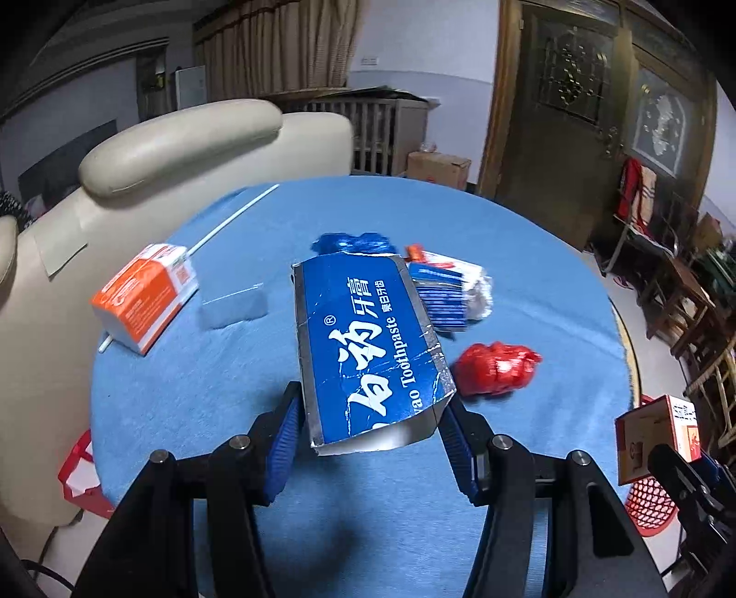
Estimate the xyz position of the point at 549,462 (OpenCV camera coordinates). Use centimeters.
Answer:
(5.5, 4.5, 6.4)

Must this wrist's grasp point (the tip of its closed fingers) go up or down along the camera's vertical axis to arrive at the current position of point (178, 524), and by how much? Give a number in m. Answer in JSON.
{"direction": "down", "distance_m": 0.017}

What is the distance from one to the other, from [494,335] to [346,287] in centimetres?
25.7

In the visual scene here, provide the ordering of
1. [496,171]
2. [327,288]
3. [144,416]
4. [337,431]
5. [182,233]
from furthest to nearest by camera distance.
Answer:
[496,171] → [182,233] → [144,416] → [327,288] → [337,431]

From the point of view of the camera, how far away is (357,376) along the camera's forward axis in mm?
94

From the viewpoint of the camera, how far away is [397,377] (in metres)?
0.094

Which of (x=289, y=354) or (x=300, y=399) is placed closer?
(x=300, y=399)

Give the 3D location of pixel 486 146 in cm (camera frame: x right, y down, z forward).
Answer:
(104.7, -148.2, 198.3)

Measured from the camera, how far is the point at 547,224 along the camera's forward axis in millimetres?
2014

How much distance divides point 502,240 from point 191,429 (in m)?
0.571

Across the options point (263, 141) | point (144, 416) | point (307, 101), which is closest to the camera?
point (144, 416)

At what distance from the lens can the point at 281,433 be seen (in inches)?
3.14

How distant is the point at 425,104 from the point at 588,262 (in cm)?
187.2

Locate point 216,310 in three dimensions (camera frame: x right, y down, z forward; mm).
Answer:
(-176, -7, 299)

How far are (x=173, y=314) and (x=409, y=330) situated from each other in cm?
32.9

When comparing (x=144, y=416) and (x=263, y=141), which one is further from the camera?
(x=263, y=141)

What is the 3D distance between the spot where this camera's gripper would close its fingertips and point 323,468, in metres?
0.118

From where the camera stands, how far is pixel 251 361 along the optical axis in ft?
0.896

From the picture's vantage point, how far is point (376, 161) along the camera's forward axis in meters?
1.975

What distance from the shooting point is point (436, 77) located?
1.771 m

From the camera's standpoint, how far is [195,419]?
21.8cm

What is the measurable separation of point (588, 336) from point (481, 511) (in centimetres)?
29.5

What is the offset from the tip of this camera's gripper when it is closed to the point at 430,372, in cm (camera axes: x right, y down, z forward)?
(2.2, -1.5, -3.4)

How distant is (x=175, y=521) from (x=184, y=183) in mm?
693

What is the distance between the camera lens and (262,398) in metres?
0.244

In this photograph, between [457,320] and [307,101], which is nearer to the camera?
[457,320]

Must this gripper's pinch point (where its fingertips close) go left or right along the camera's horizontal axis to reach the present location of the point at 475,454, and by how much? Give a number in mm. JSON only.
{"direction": "right", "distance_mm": 31}
